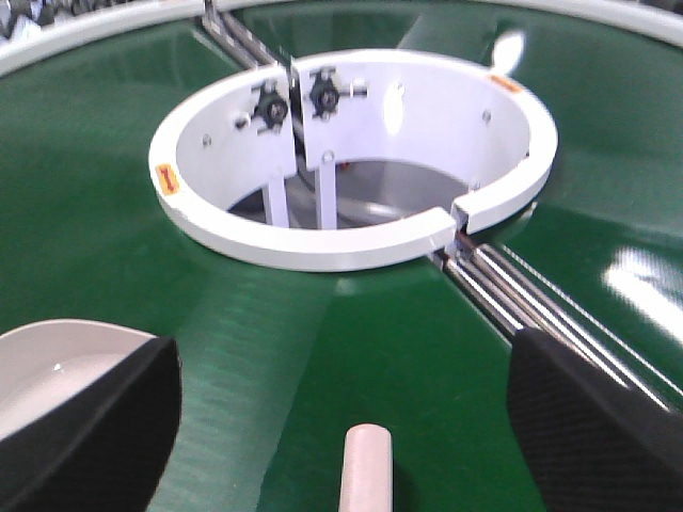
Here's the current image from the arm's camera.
1. Distance, the point at (128, 128) to the point at (607, 401)?
[A] 99.0 centimetres [B] 48.3 centimetres
A
2. Distance, the point at (288, 18) to the point at (232, 268)?
[A] 93.4 centimetres [B] 64.2 centimetres
A
3. Distance, the point at (467, 329) to the point at (568, 74)?
[A] 134.1 centimetres [B] 245.4 centimetres [C] 449.0 centimetres [D] 73.3 centimetres
D
4. how much further is the point at (288, 18) than the point at (467, 329) from the cam
[A] 159.1 centimetres [B] 79.1 centimetres
B
5. Report the depth value at the point at (128, 128).
[A] 95.1 centimetres [B] 56.8 centimetres
A
6. Range to the point at (568, 74)?
[A] 185.2 centimetres [B] 62.9 centimetres [C] 107.9 centimetres [D] 36.7 centimetres
C
7. Tell me the distance from the viewpoint to the point at (607, 401).
[A] 4.5 centimetres [B] 8.5 centimetres [C] 2.4 centimetres [D] 16.1 centimetres
B
8. The point at (232, 268) and the point at (253, 415): which of them is farther from the lens?
[A] the point at (253, 415) [B] the point at (232, 268)
B
